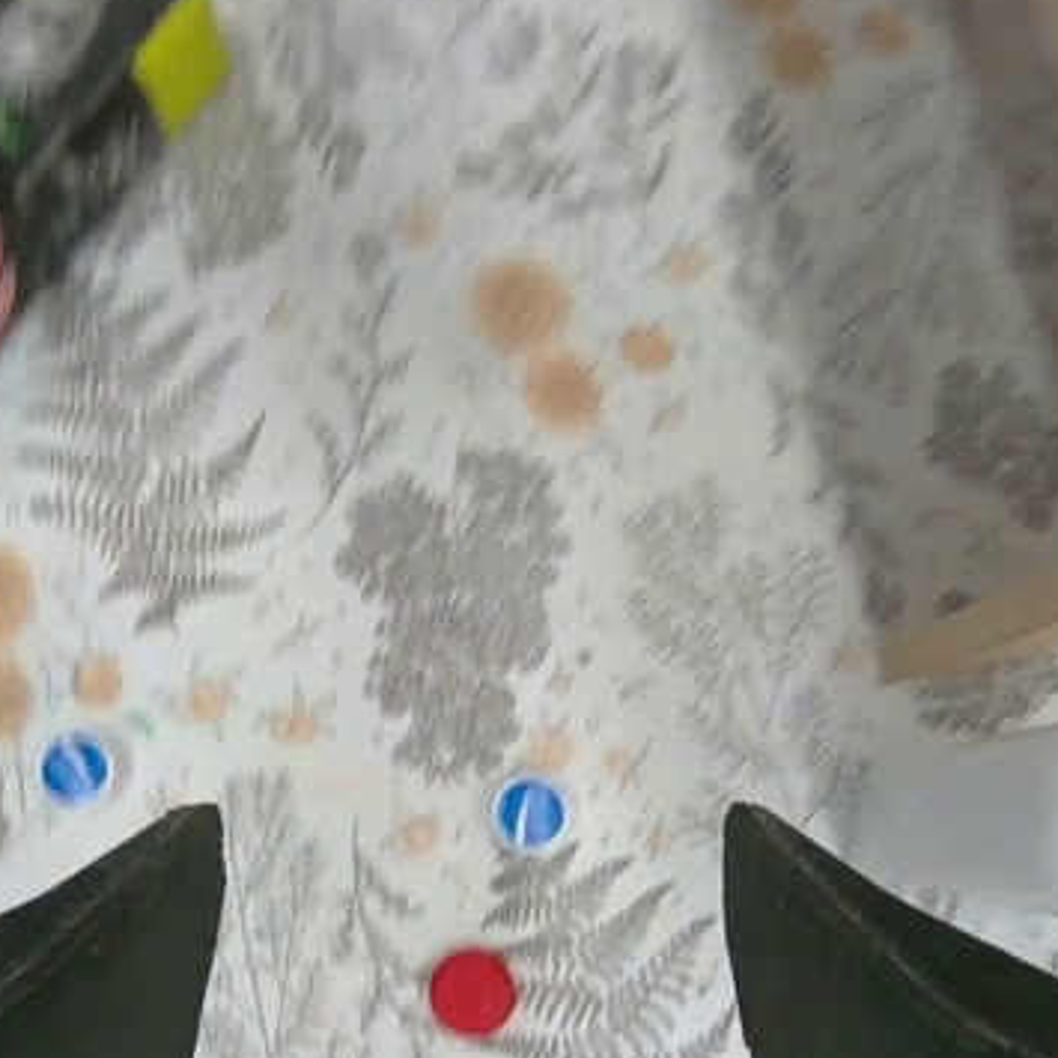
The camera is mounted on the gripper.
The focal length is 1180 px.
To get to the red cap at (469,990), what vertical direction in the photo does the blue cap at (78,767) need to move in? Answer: down
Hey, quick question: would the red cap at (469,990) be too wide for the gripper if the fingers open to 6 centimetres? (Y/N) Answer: N
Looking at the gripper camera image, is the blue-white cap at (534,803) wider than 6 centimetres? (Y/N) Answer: N
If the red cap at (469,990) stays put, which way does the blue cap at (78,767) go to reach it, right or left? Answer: right
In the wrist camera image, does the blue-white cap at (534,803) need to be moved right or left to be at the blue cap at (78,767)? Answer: left
